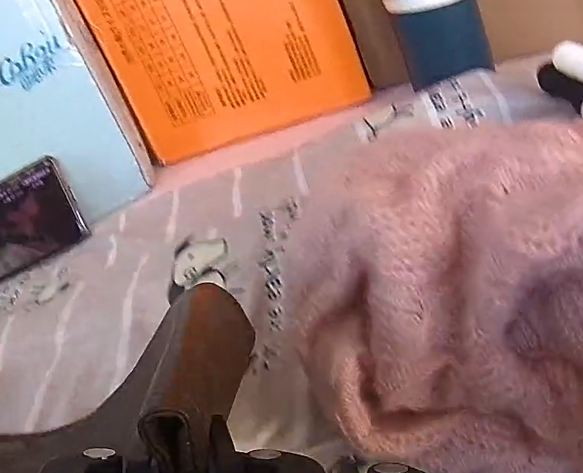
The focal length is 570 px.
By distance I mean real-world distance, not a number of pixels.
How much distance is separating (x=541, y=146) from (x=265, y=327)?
0.474ft

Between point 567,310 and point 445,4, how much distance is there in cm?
28.4

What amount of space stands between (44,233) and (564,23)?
456 millimetres

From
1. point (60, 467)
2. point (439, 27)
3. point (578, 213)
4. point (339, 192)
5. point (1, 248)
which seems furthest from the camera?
point (1, 248)

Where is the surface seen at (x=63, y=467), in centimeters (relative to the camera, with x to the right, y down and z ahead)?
(-3.5, 3.7, 8.1)

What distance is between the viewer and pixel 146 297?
0.925ft

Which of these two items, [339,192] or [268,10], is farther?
[268,10]

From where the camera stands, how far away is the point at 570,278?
12.2 cm

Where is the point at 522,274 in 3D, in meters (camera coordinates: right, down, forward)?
(0.053, 0.008, 0.124)

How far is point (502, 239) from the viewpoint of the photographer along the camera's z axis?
0.416ft

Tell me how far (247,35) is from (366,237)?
335mm

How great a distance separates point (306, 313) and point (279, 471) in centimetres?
9.6

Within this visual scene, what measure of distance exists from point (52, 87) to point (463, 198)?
0.359 m

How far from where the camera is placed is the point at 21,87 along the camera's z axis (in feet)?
1.291

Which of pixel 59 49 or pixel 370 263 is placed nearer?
pixel 370 263

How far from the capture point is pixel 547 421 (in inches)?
5.43

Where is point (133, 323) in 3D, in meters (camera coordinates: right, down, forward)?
(-0.077, 0.043, 0.272)

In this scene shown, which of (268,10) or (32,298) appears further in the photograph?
(268,10)

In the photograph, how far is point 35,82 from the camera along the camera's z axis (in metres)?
0.396

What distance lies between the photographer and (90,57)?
42.2 cm

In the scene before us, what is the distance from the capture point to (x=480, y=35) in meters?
0.374

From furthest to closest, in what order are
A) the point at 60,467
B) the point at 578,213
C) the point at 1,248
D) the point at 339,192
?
the point at 1,248
the point at 339,192
the point at 578,213
the point at 60,467

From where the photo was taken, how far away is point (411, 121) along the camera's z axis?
0.351 metres
